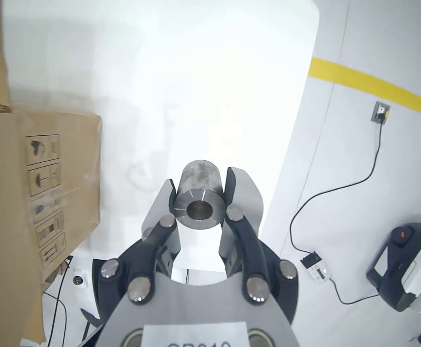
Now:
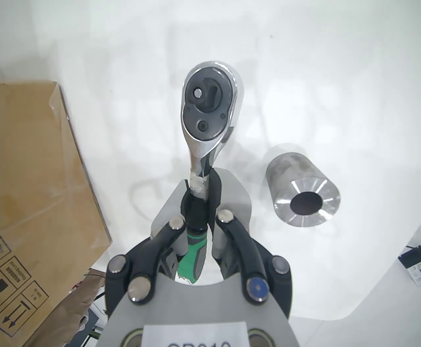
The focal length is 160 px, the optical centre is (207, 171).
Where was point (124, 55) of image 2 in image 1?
[149, 116]
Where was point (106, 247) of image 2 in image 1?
[96, 225]
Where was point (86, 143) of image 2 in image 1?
[107, 152]
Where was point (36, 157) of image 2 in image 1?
[85, 156]
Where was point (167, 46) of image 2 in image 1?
[170, 118]
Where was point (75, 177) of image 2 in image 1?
[94, 171]
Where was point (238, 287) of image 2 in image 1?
on the gripper
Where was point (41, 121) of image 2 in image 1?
[91, 136]
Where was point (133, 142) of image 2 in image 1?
[141, 156]
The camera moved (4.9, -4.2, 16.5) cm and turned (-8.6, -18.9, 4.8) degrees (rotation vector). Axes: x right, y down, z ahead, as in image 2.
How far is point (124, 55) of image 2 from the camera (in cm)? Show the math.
Same point in image 1: (149, 116)
Lens distortion: too large to triangulate
Estimated depth ≈ 12.8 cm
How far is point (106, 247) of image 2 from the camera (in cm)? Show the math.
Same point in image 1: (96, 225)
Lens distortion: small
With the camera's turn undone = (96, 225) rotated by (8.6, 18.9, -4.8) degrees = (167, 199)
Parallax in x = 167 − 106 = 61 px
Pixels from centre = 167 − 207 = -40 px
Depth = (focal length × move right − pixels from centre × move ahead) / parallax = (160 × 4.9 − (-40) × 16.5) / 61 = (784 − (-660)) / 61 = 1444 / 61 = 23.7 cm
